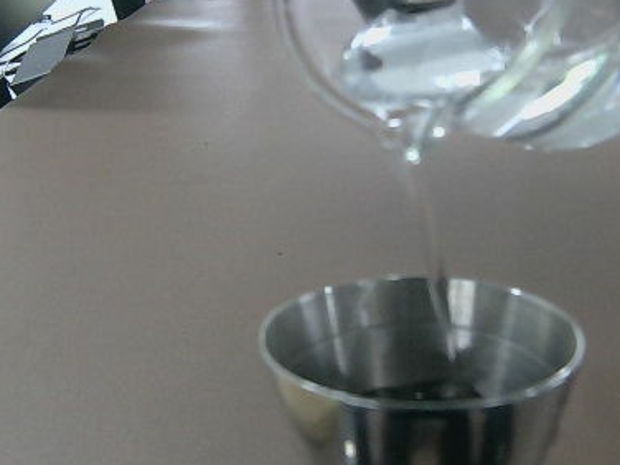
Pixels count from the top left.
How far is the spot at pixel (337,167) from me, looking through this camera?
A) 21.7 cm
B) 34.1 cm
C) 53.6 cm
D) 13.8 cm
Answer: C
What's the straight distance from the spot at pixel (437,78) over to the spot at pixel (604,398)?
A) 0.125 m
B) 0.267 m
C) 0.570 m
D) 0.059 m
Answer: B
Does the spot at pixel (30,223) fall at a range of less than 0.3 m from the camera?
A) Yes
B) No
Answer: B
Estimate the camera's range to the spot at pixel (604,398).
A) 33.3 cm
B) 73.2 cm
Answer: A
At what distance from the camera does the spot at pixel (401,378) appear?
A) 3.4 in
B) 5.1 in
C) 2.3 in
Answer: B
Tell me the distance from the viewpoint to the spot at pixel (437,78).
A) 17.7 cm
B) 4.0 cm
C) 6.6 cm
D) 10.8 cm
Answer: D
